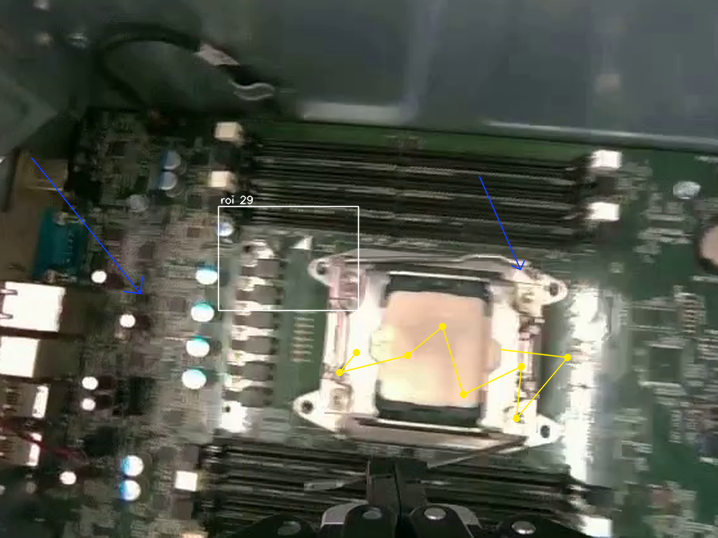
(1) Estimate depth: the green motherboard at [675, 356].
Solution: 0.208 meters
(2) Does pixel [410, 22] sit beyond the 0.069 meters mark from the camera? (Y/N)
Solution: Y
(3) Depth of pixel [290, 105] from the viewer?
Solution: 0.220 meters
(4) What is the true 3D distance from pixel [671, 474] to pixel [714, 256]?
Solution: 0.093 meters
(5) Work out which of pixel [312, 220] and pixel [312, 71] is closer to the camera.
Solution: Pixel [312, 71]
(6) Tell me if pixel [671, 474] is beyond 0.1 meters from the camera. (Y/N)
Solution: Y
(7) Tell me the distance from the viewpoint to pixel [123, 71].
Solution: 0.197 meters
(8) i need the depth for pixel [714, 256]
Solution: 0.213 meters
